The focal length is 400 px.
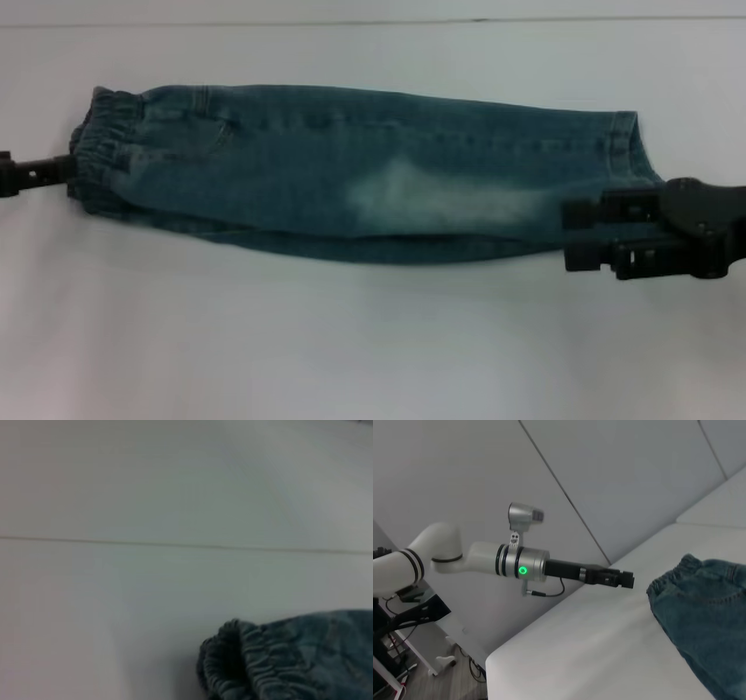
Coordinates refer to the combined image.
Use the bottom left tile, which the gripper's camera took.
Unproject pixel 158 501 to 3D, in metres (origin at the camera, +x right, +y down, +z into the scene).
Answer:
(-0.032, -0.066, 0.459)

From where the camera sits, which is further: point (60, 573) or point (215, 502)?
point (215, 502)

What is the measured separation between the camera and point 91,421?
57.0 cm

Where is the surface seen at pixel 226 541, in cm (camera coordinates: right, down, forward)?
(4.3, -2.1, 44.0)

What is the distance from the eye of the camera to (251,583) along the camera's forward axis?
0.393 meters

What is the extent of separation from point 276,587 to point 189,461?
0.252 meters

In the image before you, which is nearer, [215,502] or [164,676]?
[164,676]

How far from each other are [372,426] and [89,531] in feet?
3.266

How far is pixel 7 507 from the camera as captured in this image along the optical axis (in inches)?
14.42

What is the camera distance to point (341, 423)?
1024 mm

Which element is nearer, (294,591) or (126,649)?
(126,649)

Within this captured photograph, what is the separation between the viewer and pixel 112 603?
1.037ft

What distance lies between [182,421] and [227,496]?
0.231 metres

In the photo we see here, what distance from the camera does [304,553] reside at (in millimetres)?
472

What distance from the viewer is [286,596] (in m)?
0.395

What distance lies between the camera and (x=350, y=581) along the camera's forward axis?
45.7cm

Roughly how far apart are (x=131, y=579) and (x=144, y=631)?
56 mm

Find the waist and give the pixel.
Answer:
(245, 672)
